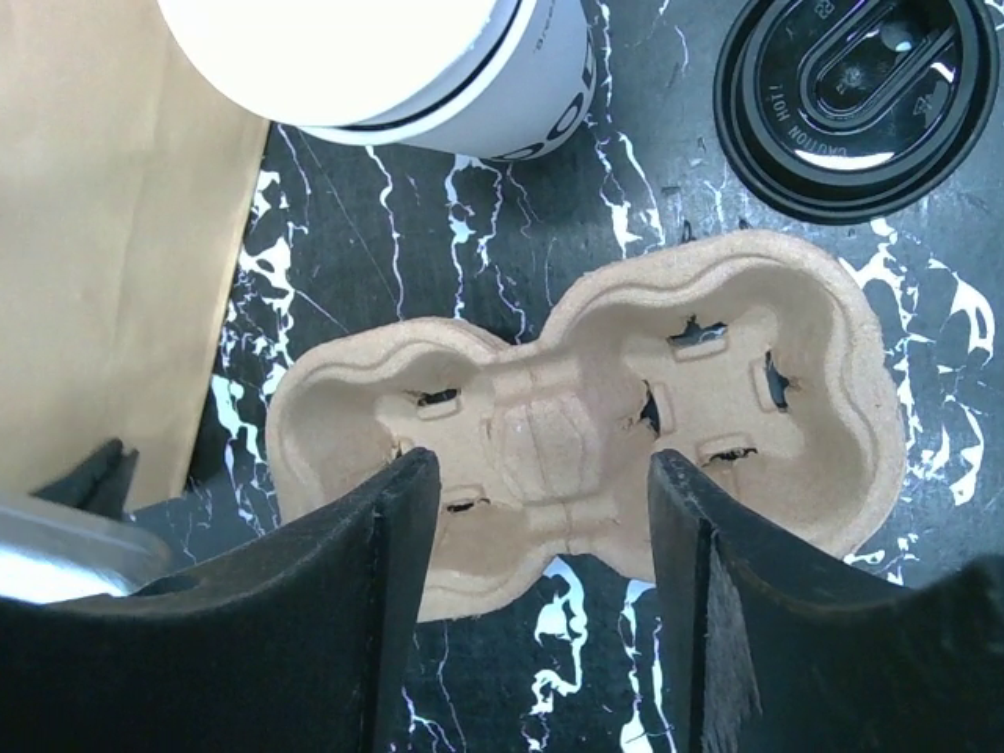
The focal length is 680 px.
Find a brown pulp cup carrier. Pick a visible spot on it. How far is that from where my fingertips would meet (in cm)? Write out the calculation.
Where the fingertips would meet: at (537, 464), depth ≈ 14.9 cm
Brown pulp cup carrier: at (703, 356), depth ≈ 24.6 cm
Forward = object depth - fingertip depth = 24.6 - 14.9 = 9.7 cm
Right of the fingertips ≈ 5.5 cm
Down from the fingertips ≈ -2.7 cm
Straight-line distance = √(forward² + right² + down²) = √(9.7² + 5.5² + (-2.7)²) = 11.5 cm
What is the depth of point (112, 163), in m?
0.231
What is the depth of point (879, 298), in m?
0.239
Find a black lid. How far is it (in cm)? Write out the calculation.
Location: (857, 79)
Edges: (716, 112), (989, 112)
Size in the image = 989 - 716 = 273 px
Real size ≈ 8.6 cm
Depth = focal length · real size / size in the image = 680 · 8.6 / 273 = 21.4 cm
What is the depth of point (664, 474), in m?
0.127
